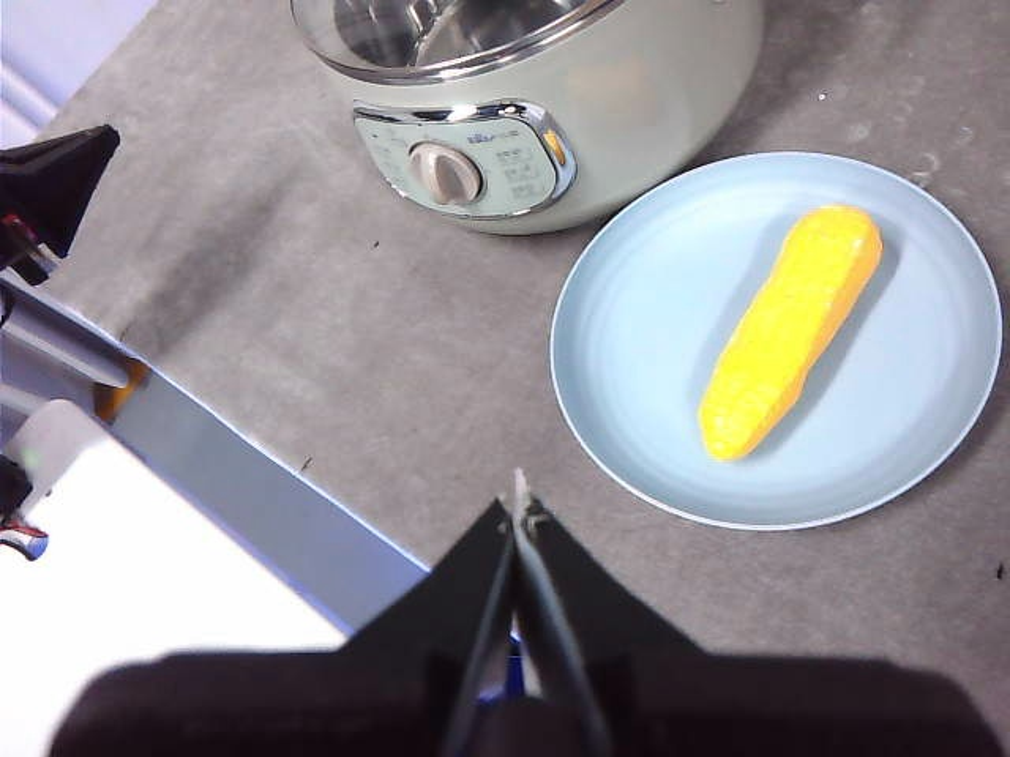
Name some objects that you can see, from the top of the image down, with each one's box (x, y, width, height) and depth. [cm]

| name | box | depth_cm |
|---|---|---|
| electric steamer pot | [292, 0, 472, 233] | 32.9 |
| light blue plate | [551, 153, 451, 377] | 38.0 |
| yellow corn cob | [699, 205, 183, 256] | 31.9 |

